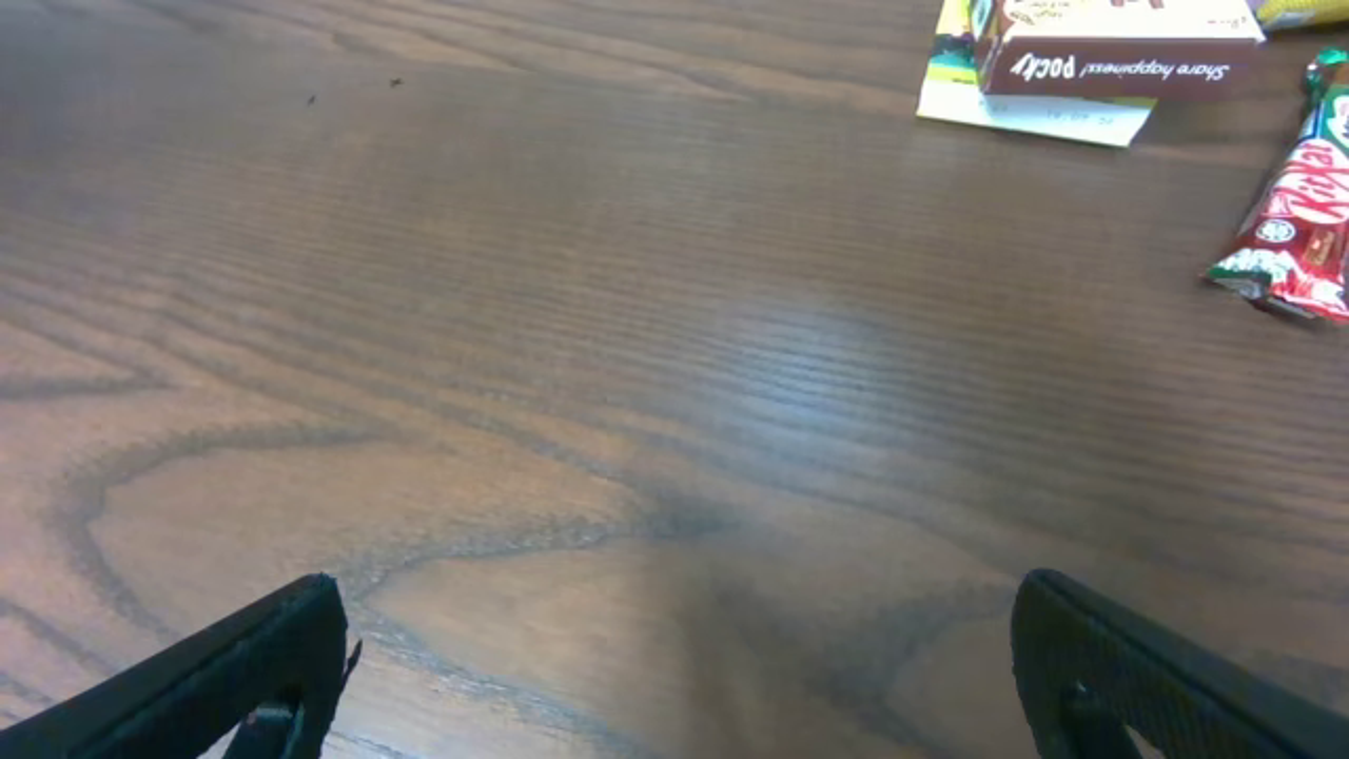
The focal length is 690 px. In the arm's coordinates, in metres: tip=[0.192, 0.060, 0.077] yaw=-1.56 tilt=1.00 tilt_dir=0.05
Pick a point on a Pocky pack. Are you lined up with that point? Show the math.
Pocky pack: at (1097, 68)
Going straight down, the gripper lands at: (691, 707)
Offset right in the image ≈ 0.146 m
Offset up in the image ≈ 0.199 m
Image right, in the arm's axes = (cos(yaw), sin(yaw)) = (cos(-1.56), sin(-1.56)) = (0.011, -1.000)
Image up, in the arm's axes = (-sin(yaw), cos(yaw)) = (1.000, 0.011)
Move = offset right × image right + offset up × image up = 0.146 × (0.011, -1.000) + 0.199 × (1.000, 0.011) = (0.201, -0.144) m
New position = tip + move = (0.192, 0.060) + (0.201, -0.144) = (0.393, -0.084) m
Distance to move = √(0.201² + (-0.144)²) = 0.247 m
Lined up (within 0.02 m)? 0.247 ≥ 0.02, so no
